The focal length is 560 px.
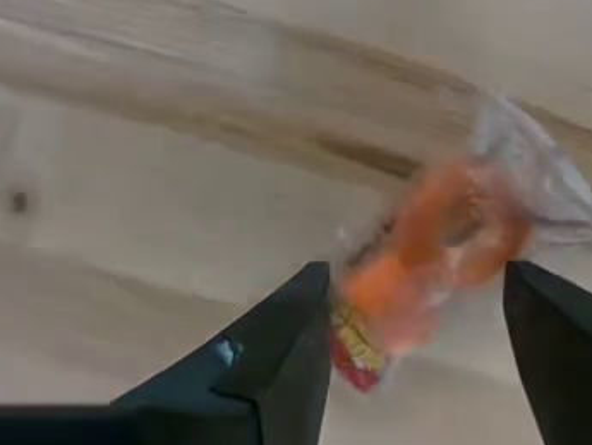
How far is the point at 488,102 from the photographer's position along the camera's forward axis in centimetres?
10.1

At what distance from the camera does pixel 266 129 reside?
0.109 meters

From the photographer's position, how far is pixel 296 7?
10.0cm

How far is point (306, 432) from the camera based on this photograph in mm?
82

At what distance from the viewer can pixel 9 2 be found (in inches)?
4.28

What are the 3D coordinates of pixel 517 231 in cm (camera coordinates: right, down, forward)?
(4.4, 0.2, 10.6)

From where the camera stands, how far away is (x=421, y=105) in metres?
0.103

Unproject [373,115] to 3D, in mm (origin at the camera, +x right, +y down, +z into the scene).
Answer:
(15, -20, 105)

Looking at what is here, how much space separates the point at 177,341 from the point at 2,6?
7.4 cm

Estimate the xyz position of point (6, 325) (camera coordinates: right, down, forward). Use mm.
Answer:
(-63, 22, 135)

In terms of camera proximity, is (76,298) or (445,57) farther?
(76,298)

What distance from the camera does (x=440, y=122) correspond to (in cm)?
10.3

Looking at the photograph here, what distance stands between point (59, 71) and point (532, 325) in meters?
0.098

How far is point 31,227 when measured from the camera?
12.5 cm

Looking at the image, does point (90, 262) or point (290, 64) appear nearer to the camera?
point (290, 64)

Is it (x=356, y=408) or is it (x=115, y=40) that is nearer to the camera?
(x=115, y=40)

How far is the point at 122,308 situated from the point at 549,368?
0.089m

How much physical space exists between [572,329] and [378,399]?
0.202 feet

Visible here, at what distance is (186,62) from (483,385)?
0.302ft

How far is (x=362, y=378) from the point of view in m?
0.122
